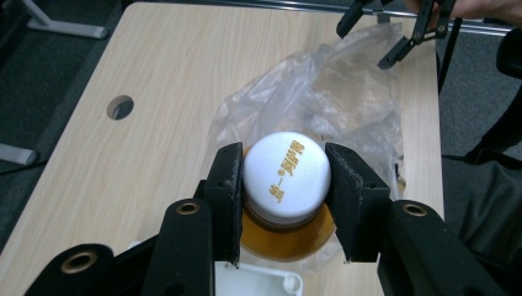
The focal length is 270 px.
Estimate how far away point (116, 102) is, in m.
0.471
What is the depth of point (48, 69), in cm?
144.0
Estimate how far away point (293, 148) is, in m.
0.090
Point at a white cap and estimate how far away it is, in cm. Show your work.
Location: (287, 164)
Endpoints: (244, 179), (329, 179)
Span in the image = 329 - 244 = 85 px
Real span ≈ 2.8 cm
Depth = focal length · real span / span in the image = 270 · 2.8 / 85 = 8.9 cm
